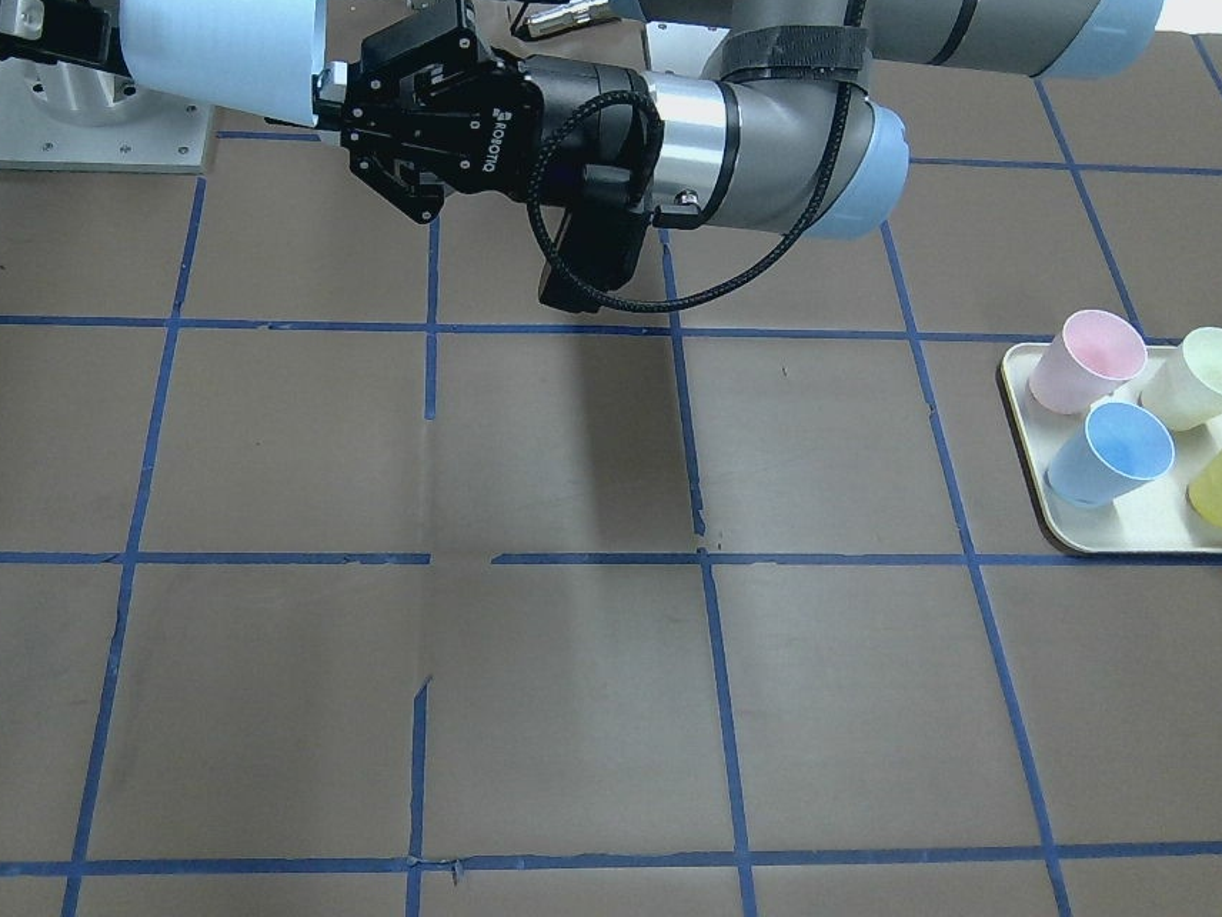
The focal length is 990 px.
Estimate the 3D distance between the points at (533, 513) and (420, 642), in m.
0.149
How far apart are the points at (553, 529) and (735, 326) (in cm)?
29.1
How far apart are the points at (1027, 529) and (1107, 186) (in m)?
0.458
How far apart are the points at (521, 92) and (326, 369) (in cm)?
49.9
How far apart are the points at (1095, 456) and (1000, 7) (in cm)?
48.8
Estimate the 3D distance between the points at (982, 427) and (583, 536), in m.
0.403
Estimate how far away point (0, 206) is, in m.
1.021
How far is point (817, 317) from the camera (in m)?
0.994
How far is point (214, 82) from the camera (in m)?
0.446
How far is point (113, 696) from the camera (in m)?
0.780
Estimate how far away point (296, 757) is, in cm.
76.6
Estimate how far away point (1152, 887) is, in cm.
74.5
